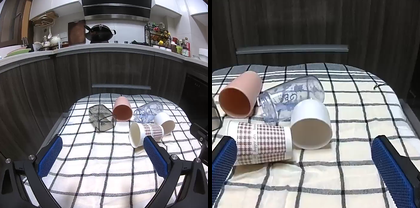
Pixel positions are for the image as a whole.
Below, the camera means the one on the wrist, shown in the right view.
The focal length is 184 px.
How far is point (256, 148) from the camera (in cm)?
23.9
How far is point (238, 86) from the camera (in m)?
0.343
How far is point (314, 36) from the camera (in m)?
0.894
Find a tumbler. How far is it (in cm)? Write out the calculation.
Location: (292, 97)
Edge pixels: (263, 111), (322, 86)
Size in pixels = √((322 − 263)² + (111 − 86)²) = 64 px
True size ≈ 12.4 cm
Distance from the camera = focal length × true size ÷ size in pixels = 184 × 12.4 ÷ 64 = 35.6 cm
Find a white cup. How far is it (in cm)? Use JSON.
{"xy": [312, 124], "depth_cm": 27.2}
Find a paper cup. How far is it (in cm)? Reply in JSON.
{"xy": [261, 142], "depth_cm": 24.3}
